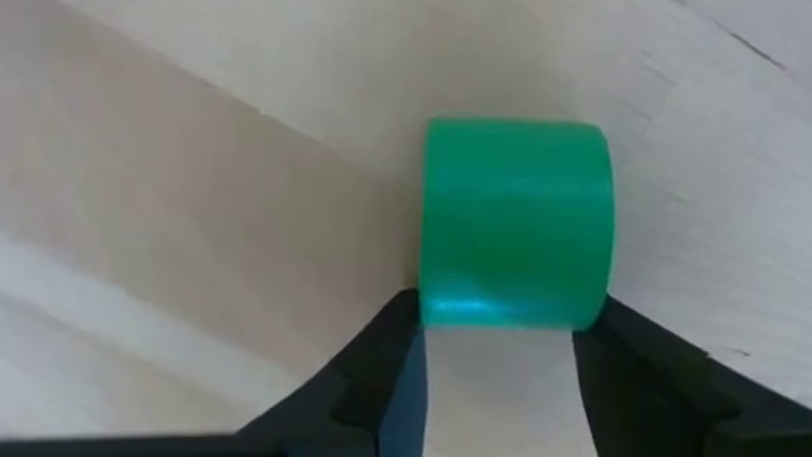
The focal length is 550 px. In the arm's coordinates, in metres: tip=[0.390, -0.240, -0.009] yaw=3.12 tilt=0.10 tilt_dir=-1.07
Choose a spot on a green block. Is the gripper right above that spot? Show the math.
Green block: at (515, 246)
Going straight down, the gripper lands at: (497, 317)
Gap right in the image: about 0.001 m
Gap up in the image: about 0.022 m
Image right, in the arm's axes = (cos(yaw), sin(yaw)) = (cos(3.12), sin(3.12)) = (-1.000, 0.022)
Image up, in the arm's axes = (-sin(yaw), cos(yaw)) = (-0.022, -1.000)
Move = gap right * image right + gap up * image up = 0.001 * (-1.000, 0.022) + 0.022 * (-0.022, -1.000) = (-0.001, -0.022) m
New position = tip + move = (0.390, -0.240) + (-0.001, -0.022) = (0.389, -0.262) m
Distance to move = sqrt((-0.001)^2 + (-0.022)^2) = 0.022 m
Lined up (within 0.02 m)? 0.022 >= 0.02, so no
